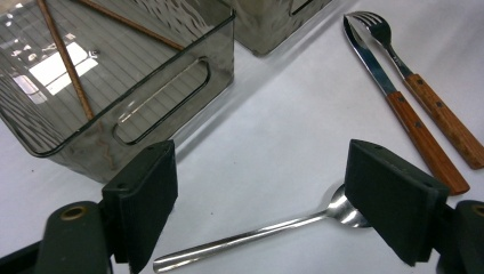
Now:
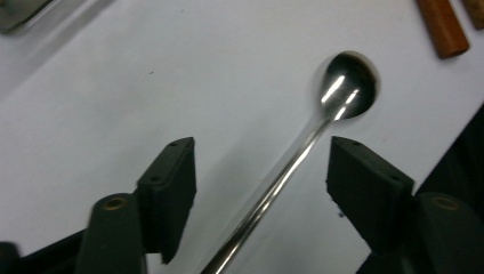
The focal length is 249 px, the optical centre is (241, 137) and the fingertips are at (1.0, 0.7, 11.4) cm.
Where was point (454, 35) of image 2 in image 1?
[453, 178]
